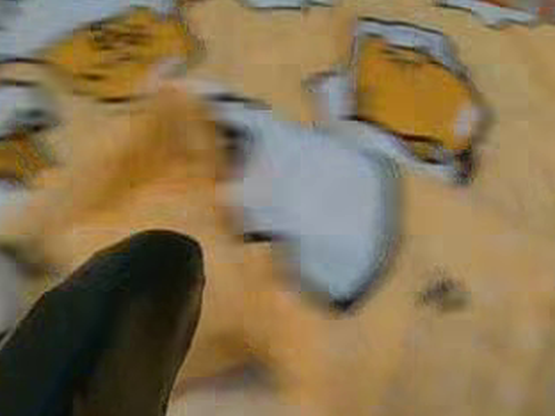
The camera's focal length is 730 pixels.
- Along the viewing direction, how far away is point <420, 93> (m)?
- ~0.477 metres.
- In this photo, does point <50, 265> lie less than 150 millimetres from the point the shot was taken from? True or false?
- False.
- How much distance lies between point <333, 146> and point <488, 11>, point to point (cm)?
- ~37.0 centimetres.
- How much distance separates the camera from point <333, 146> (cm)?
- ~34.4 centimetres.
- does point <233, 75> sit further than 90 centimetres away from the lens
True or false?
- False.
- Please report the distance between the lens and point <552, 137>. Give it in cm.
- ~47.4 centimetres.
